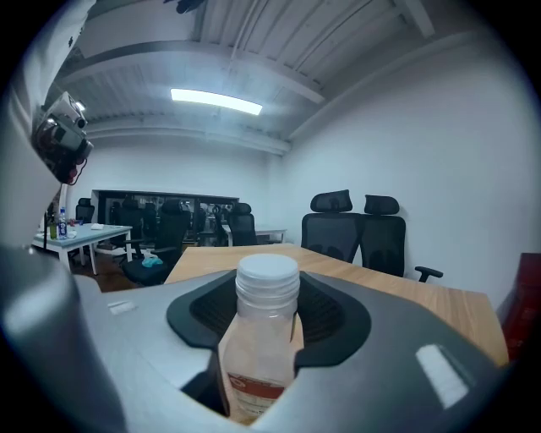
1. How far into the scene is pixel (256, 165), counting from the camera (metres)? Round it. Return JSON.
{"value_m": 2.3}
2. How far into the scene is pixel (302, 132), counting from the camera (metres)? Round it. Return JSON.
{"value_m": 1.6}
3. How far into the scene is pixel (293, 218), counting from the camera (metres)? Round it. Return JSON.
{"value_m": 1.7}
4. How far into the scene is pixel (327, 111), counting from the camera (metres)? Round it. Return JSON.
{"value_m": 1.2}
